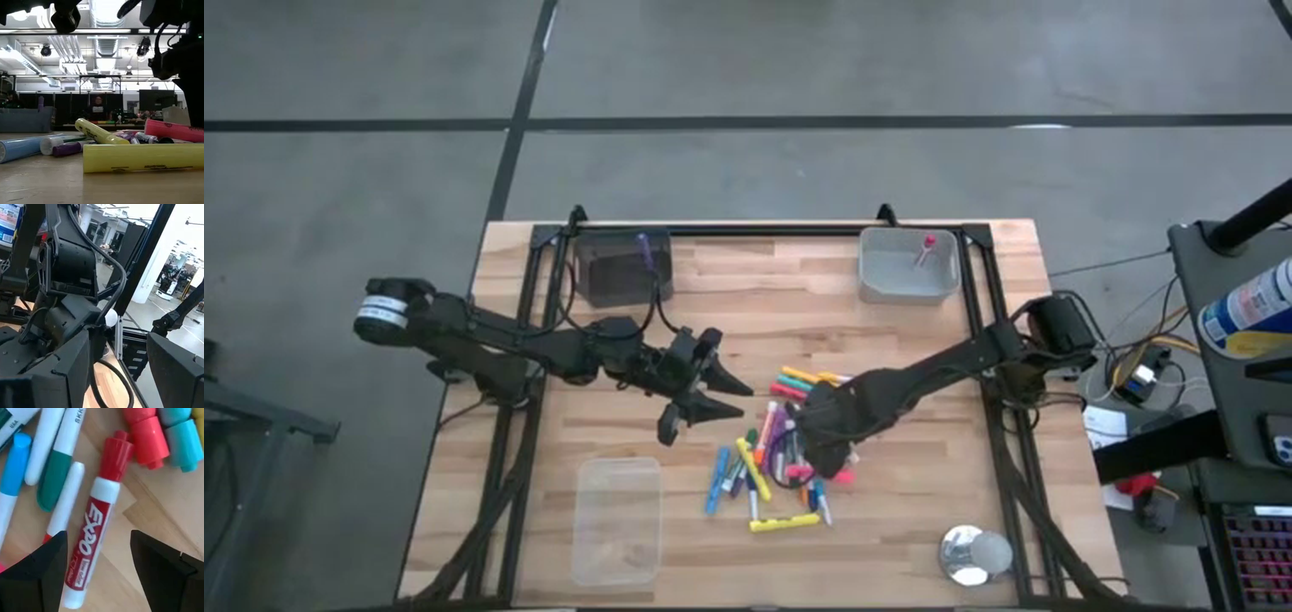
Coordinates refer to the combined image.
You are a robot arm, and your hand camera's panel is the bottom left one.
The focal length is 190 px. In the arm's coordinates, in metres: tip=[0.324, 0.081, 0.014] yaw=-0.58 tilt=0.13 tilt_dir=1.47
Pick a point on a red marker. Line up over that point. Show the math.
Red marker: at (94, 523)
Going straight down, the gripper lands at: (103, 535)
Gap right in the picture ~ -0.006 m
Gap up in the picture ~ 0.008 m
Picture right, in the arm's axes = (cos(yaw), sin(yaw)) = (cos(-0.58), sin(-0.58)) = (0.836, -0.548)
Picture up, in the arm's axes = (-sin(yaw), cos(yaw)) = (0.548, 0.836)
Move = gap right * picture right + gap up * picture up = -0.006 * (0.836, -0.548) + 0.008 * (0.548, 0.836) = (-0.001, 0.010) m
New position = tip + move = (0.324, 0.081) + (-0.001, 0.010) = (0.323, 0.091) m
Length of the move = sqrt((-0.001)**2 + 0.010**2) = 0.010 m
Already lined up (within 0.02 m)? 0.010 < 0.02, so yes
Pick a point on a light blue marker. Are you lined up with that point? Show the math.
Light blue marker: at (8, 493)
Going straight down, the gripper lands at: (103, 535)
Gap right in the picture ~ -0.060 m
Gap up in the picture ~ 0.025 m
Picture right, in the arm's axes = (cos(yaw), sin(yaw)) = (cos(-0.58), sin(-0.58)) = (0.836, -0.548)
Picture up, in the arm's axes = (-sin(yaw), cos(yaw)) = (0.548, 0.836)
Move = gap right * picture right + gap up * picture up = -0.060 * (0.836, -0.548) + 0.025 * (0.548, 0.836) = (-0.036, 0.054) m
New position = tip + move = (0.324, 0.081) + (-0.036, 0.054) = (0.288, 0.135) m
Length of the move = sqrt((-0.036)**2 + 0.054**2) = 0.065 m
Lined up (within 0.02 m)? 0.065 >= 0.02, so no
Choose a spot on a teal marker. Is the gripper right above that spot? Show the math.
Teal marker: at (56, 470)
Going straight down, the gripper lands at: (103, 535)
Gap right in the picture ~ -0.029 m
Gap up in the picture ~ 0.039 m
Picture right, in the arm's axes = (cos(yaw), sin(yaw)) = (cos(-0.58), sin(-0.58)) = (0.836, -0.548)
Picture up, in the arm's axes = (-sin(yaw), cos(yaw)) = (0.548, 0.836)
Move = gap right * picture right + gap up * picture up = -0.029 * (0.836, -0.548) + 0.039 * (0.548, 0.836) = (-0.003, 0.048) m
New position = tip + move = (0.324, 0.081) + (-0.003, 0.048) = (0.321, 0.129) m
Length of the move = sqrt((-0.003)**2 + 0.048**2) = 0.048 m
Lined up (within 0.02 m)? 0.048 >= 0.02, so no
